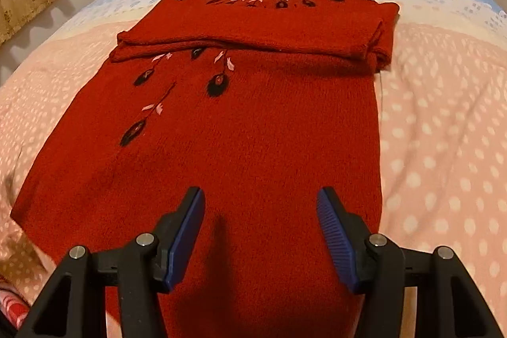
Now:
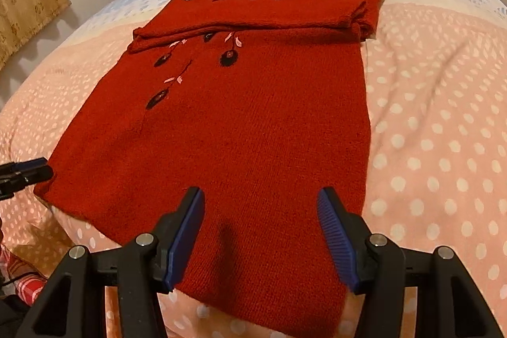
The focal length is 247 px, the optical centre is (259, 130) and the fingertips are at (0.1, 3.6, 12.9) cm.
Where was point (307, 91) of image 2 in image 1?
[308, 144]
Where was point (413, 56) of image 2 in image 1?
[433, 98]
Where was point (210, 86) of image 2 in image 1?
[194, 123]
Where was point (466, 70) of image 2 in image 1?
[488, 120]
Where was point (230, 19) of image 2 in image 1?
[223, 33]
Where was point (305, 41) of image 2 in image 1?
[308, 72]
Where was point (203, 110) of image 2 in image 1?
[184, 161]
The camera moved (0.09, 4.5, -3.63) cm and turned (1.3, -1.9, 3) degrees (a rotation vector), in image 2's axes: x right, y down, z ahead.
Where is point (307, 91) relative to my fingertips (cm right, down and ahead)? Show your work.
In image 1: (308, 144)
Lens distortion: small
With the camera's turn undone = (308, 144) rotated by (-1.3, 1.9, -3) degrees = (317, 147)
Disparity in y = 147 - 91 = 56 px
Pixels from centre = 147 - 130 = 17 px
Depth = (focal length * move down - pixels from centre * move ahead) / disparity = (247 * 4.5 - 17 * (-3.63)) / 56 = (1111.5 - (-61.71)) / 56 = 1173.21 / 56 = 21.0 cm
Right of the camera = (x - centre x) * depth / focal length = (307 - 259) * 21.0 / 247 = 4.1 cm
Down from the camera = (y - centre y) * depth / focal length = (91 - 130) * 21.0 / 247 = -3.3 cm
From the fingertips = (right, down, depth) - fingertips = (4.1, -3.3, 21.0) - (0.1, 3.6, 12.9) = (4.0, -6.9, 8.1) cm
Would closing now pinch that exact spot? no
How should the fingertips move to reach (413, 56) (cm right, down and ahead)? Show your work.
In image 1: (433, 98)
Lens distortion: too large to triangulate
Depth: about 21.4 cm
Right of the camera: about 16.1 cm
Down from the camera: about -7.8 cm
From the fingertips = (right, down, depth) - fingertips = (16.1, -7.8, 21.4) - (0.1, 3.6, 12.9) = (16.0, -11.4, 8.5) cm
Would closing now pinch that exact spot? no
